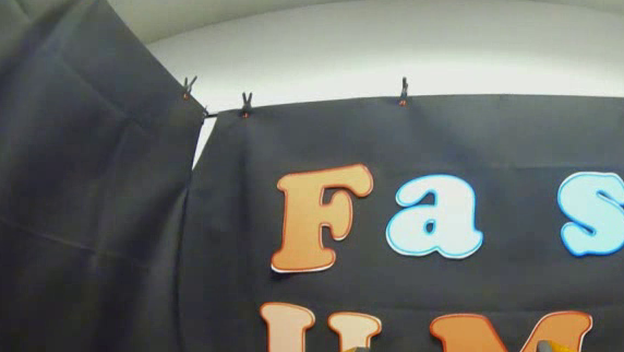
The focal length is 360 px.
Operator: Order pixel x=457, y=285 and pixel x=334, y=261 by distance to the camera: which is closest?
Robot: pixel x=457, y=285
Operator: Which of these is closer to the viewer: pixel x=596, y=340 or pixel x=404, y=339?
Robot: pixel x=596, y=340
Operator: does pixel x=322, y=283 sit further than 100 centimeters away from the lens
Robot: no
